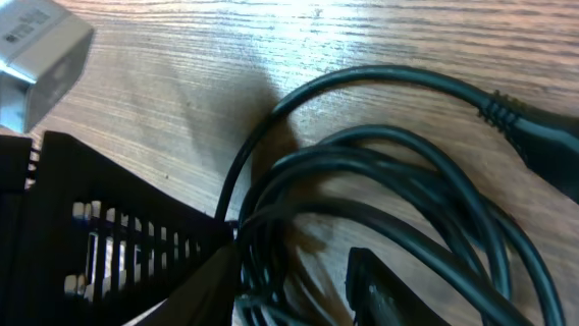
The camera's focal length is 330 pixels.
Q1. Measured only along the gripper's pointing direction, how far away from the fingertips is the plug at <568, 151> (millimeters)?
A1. 13 millimeters

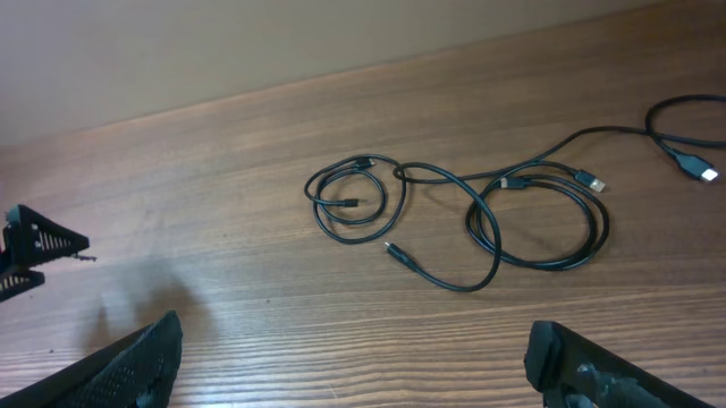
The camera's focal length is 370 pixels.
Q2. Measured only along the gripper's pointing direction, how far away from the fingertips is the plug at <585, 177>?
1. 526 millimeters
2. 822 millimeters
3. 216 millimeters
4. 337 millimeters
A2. 4

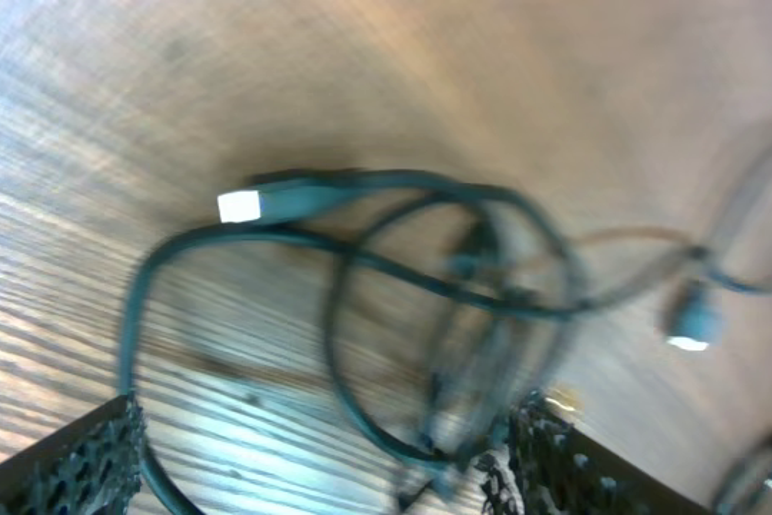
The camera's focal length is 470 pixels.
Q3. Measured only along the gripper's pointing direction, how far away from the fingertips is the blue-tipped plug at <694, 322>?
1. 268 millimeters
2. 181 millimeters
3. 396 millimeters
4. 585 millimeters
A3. 2

